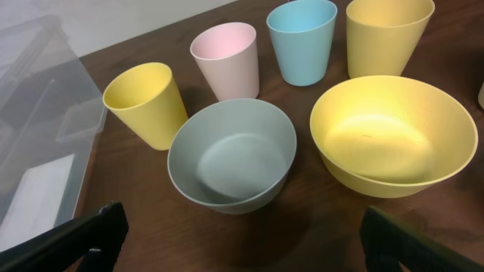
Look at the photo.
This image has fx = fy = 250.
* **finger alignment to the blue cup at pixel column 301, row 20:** right 7.4 cm / up 7.5 cm
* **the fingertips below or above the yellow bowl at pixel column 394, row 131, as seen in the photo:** below
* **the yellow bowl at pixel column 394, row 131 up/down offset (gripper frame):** down 2.6 cm
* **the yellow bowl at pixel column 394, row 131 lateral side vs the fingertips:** right
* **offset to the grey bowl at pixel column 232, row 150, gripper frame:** left 0.9 cm / down 5.9 cm / forward 17.1 cm
